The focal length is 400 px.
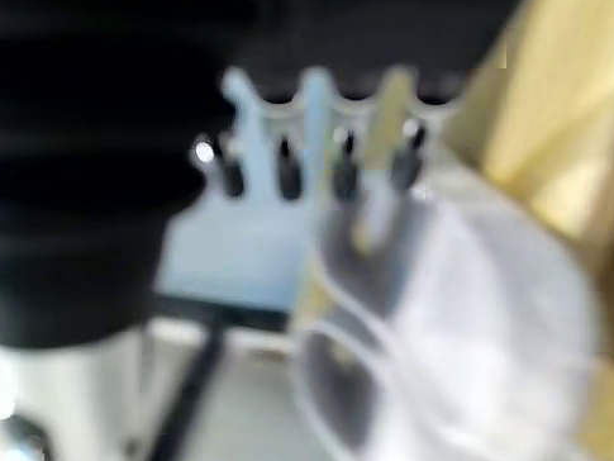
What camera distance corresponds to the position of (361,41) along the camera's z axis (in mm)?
86

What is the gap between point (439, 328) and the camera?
207 mm

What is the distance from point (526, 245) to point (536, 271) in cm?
1.4

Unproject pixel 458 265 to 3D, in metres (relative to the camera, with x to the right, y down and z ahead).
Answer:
(0.079, 0.018, 0.203)

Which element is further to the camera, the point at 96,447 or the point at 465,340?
the point at 465,340

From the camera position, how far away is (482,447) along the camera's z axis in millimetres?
184

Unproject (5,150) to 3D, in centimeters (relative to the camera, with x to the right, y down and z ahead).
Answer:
(-4.9, -1.3, 6.9)

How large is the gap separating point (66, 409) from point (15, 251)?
5.2 cm

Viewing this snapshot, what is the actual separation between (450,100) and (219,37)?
57mm

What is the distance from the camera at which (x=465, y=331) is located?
19.5 centimetres

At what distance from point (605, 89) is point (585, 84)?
0.01 metres

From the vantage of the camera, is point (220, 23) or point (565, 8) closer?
point (220, 23)

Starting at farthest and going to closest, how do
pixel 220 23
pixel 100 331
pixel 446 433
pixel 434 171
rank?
pixel 434 171
pixel 446 433
pixel 100 331
pixel 220 23

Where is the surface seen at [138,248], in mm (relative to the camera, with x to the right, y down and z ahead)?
(-37, 4, 90)

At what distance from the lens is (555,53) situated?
9.27 inches

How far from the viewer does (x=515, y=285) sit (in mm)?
186

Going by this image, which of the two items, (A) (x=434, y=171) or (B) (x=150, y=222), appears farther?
(A) (x=434, y=171)

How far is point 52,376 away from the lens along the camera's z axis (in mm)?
99

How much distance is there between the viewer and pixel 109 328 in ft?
0.32

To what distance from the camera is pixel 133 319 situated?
0.10 meters

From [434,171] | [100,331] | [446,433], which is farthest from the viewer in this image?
[434,171]

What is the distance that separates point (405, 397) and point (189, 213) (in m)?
0.17

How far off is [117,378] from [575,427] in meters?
0.20
